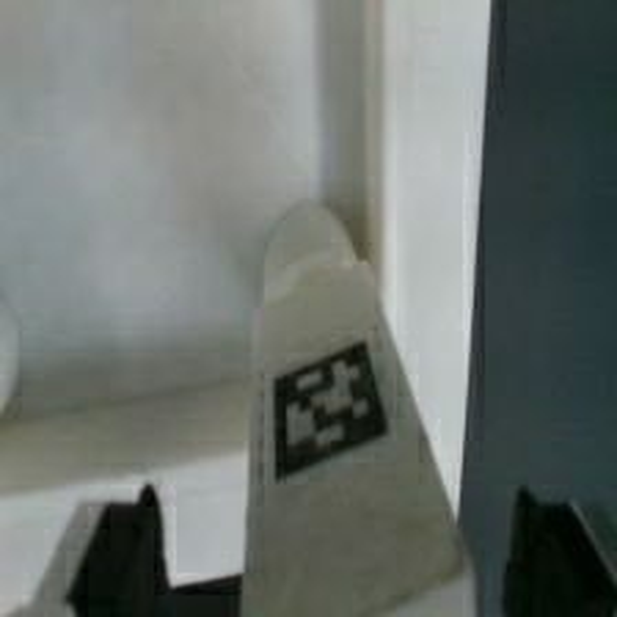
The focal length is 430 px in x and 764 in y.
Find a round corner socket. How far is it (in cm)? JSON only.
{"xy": [309, 246], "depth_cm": 13.0}
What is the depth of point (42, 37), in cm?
12.8
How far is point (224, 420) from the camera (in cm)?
14.9
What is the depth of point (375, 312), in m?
0.104
